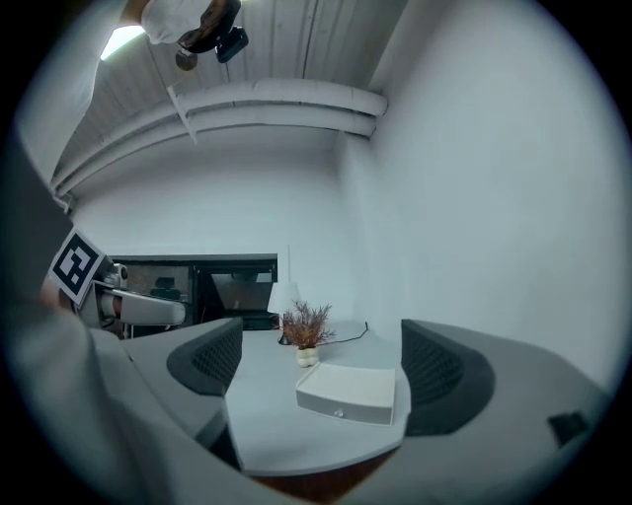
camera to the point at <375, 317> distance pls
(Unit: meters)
It's 0.840 m away.
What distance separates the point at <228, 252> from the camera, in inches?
Close to 44.6 in.
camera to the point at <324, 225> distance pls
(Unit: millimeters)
I'd estimate 1311 mm.
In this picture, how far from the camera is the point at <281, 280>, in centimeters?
The camera is 116.5 cm from the point at <281, 280>.
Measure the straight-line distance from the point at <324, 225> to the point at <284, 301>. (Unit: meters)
Around 0.766 m.
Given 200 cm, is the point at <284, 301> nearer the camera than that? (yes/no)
Yes.
